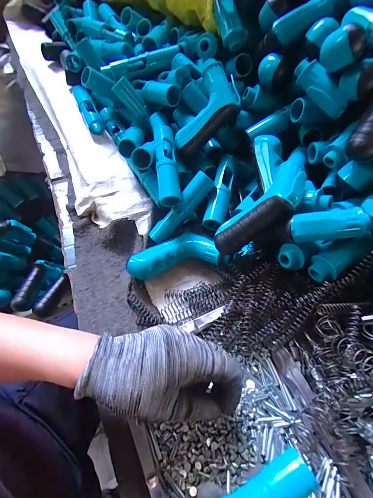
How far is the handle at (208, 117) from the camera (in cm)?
39.4
